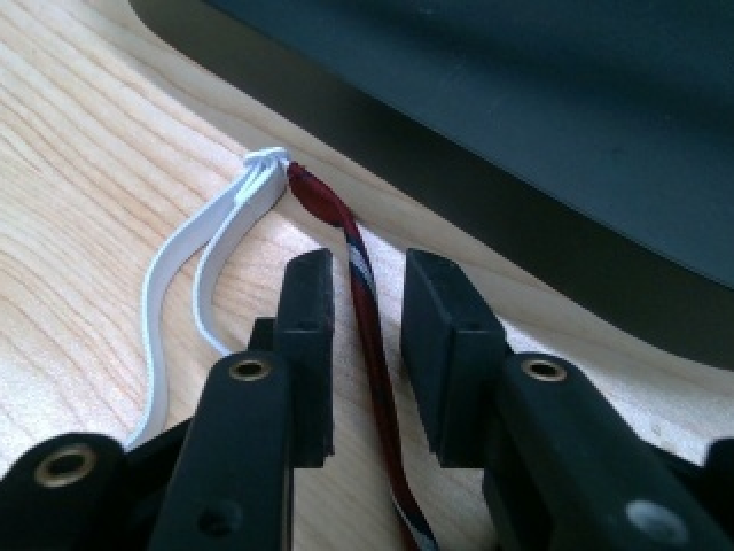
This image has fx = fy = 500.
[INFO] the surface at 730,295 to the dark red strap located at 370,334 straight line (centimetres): 6.3
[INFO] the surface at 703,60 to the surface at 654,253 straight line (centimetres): 9.1
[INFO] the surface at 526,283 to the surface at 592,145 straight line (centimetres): 4.4
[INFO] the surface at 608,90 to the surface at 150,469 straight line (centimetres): 14.8
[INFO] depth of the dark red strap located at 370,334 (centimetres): 9.8
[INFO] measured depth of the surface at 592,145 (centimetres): 13.7
